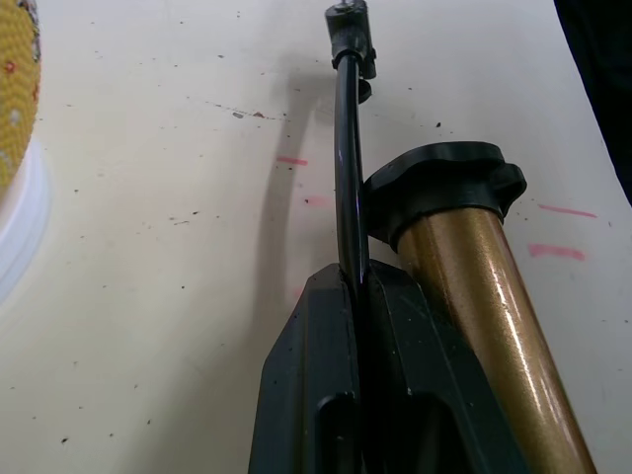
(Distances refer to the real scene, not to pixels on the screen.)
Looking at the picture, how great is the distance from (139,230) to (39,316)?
33 millimetres

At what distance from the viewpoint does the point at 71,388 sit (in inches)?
3.49

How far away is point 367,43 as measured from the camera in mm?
143

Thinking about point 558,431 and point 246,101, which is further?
point 246,101

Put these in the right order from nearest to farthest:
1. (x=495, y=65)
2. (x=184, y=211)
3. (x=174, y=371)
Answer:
(x=174, y=371)
(x=184, y=211)
(x=495, y=65)

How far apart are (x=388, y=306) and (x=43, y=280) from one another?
0.09 m

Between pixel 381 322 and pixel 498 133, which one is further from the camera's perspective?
pixel 498 133

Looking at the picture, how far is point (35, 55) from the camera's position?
0.09 metres

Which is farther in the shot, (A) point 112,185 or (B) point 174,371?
(A) point 112,185

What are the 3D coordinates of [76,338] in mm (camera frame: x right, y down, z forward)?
(-59, 25, 95)

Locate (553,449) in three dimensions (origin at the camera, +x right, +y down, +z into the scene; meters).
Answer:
(0.045, 0.040, 0.072)

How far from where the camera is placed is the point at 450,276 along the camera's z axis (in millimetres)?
89

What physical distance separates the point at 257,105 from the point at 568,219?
122mm

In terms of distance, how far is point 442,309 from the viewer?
3.46 inches

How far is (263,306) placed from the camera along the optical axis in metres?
0.10

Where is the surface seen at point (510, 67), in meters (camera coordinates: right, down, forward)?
(0.096, -0.084, 0.191)

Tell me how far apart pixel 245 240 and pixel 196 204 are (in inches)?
0.79

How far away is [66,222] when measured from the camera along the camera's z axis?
111 mm

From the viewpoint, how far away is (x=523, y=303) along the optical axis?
0.285 feet

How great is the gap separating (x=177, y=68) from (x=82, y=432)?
0.13m

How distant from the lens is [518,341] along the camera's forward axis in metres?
0.08

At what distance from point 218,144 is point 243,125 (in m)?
0.01

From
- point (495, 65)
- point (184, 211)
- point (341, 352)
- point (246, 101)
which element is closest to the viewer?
point (341, 352)
